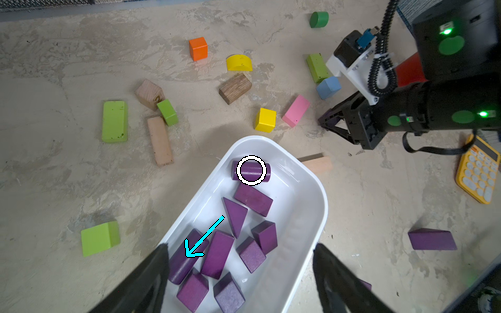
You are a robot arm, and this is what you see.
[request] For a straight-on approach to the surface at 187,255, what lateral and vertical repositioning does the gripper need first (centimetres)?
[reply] 7.0 centimeters left; 12.6 centimeters down
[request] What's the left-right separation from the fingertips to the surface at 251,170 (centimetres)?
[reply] 1.3 centimeters right
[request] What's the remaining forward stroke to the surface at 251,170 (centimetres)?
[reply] about 16.6 centimeters
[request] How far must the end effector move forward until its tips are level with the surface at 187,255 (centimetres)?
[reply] about 8.2 centimeters
